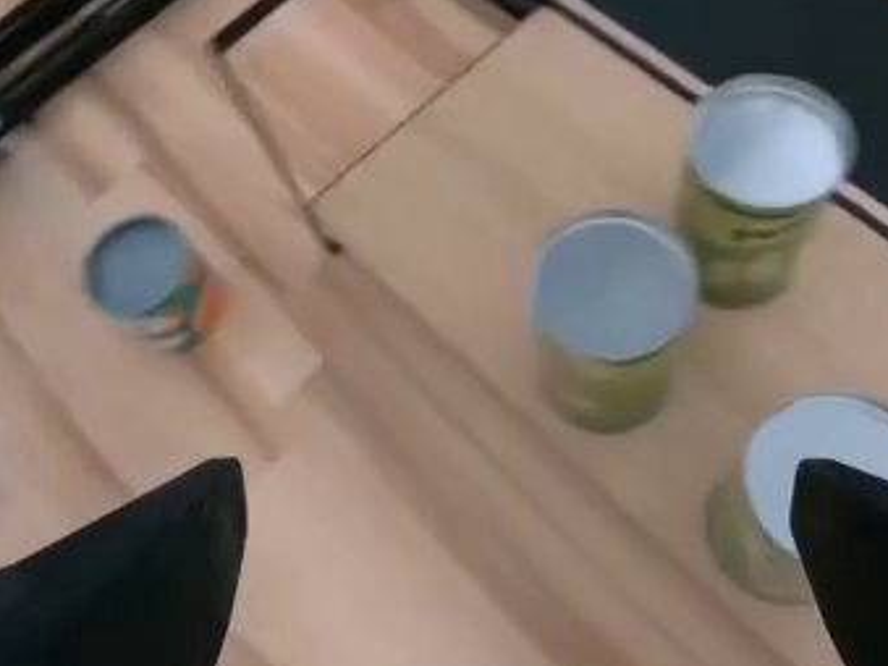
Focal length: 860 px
The straight-line distance between the gripper tips and the silver-topped can @ (839, 428) is 9.6 inches.
